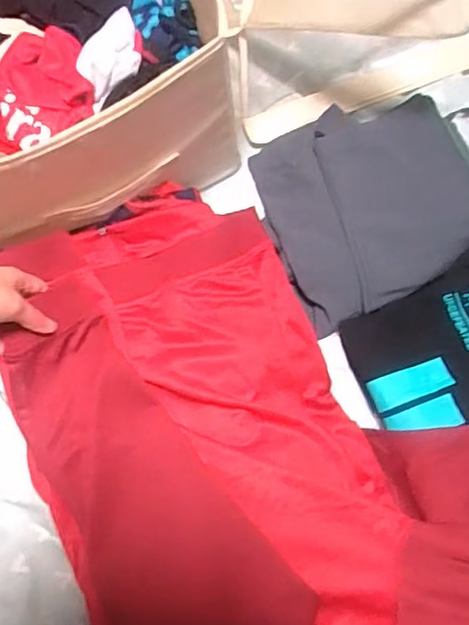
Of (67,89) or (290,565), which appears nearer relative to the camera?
(290,565)

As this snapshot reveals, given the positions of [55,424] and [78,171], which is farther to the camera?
[55,424]

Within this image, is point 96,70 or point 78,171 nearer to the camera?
point 78,171

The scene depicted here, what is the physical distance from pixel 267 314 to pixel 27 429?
27.6 cm

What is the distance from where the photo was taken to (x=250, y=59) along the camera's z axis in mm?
724

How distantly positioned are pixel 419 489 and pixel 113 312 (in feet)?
1.228

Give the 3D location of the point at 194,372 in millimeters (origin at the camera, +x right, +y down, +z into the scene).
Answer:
(-41, 63, 592)

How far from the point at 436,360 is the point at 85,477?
0.392m

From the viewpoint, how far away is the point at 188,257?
625 millimetres

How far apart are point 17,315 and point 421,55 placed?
61.0cm

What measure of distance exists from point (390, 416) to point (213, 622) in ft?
0.880

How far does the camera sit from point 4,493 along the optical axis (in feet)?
2.027

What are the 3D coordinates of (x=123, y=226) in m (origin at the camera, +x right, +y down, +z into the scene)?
(-0.120, -0.093, 0.619)

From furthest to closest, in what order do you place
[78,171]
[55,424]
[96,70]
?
[96,70] → [55,424] → [78,171]

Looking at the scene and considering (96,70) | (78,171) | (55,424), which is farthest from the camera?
(96,70)

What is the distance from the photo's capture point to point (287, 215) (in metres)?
0.666

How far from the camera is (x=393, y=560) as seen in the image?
0.564 m

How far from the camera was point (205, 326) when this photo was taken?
0.603m

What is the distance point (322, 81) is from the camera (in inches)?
28.80

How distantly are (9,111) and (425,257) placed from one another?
52.0 centimetres

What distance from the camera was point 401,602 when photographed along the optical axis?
22.48 inches

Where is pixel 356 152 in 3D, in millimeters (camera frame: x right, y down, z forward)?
(143, -188, 670)

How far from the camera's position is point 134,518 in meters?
0.562
